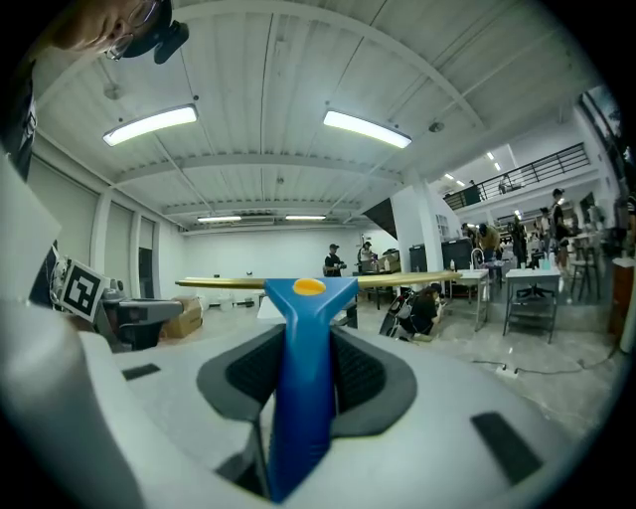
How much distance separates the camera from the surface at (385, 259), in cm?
343.1 centimetres or so.
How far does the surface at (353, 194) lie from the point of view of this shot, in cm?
365.0 centimetres.
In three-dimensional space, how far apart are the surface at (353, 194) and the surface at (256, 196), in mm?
Looks like 2407 millimetres.
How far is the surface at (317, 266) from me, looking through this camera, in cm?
Roughly 524.5 centimetres from the viewpoint.
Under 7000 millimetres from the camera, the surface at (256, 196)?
Yes
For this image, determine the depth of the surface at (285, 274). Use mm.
4995 millimetres or so.
